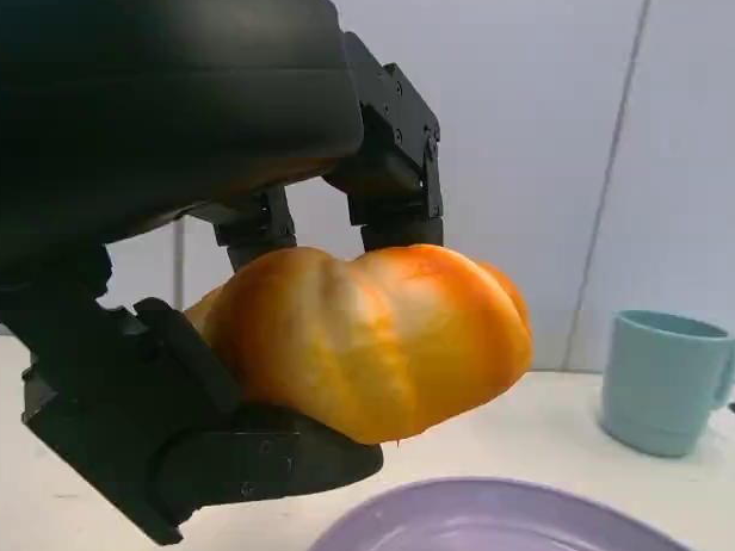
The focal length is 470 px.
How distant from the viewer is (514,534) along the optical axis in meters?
0.234

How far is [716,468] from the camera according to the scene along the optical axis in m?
0.339

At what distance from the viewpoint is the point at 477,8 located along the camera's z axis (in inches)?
15.32

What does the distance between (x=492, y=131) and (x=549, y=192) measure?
0.080m

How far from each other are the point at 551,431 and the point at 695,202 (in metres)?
0.265

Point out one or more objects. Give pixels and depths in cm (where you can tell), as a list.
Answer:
- bread (371, 336)
- plate (507, 524): 23.8 cm

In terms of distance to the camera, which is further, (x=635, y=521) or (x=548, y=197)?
(x=548, y=197)

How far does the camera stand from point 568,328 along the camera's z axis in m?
0.479

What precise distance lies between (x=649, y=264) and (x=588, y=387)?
0.447ft

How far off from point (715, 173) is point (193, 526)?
510 mm

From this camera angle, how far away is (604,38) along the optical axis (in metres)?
0.401

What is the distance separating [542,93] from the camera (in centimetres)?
41.3

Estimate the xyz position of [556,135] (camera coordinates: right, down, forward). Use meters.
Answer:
(0.172, -0.128, 0.424)

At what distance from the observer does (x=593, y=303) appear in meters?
0.471

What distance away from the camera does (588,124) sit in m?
0.422

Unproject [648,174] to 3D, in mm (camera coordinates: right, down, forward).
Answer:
(263, -95, 435)
